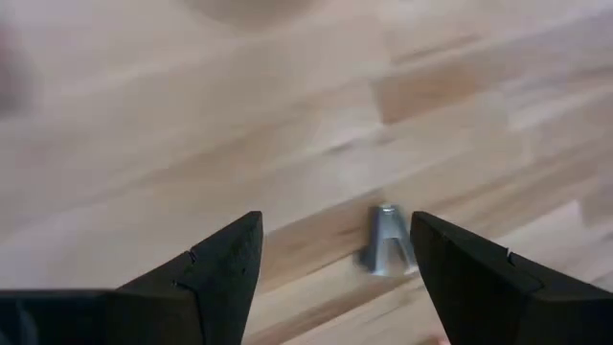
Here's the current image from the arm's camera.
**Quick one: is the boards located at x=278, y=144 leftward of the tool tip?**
yes

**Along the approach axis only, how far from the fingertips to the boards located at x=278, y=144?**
12.7 centimeters

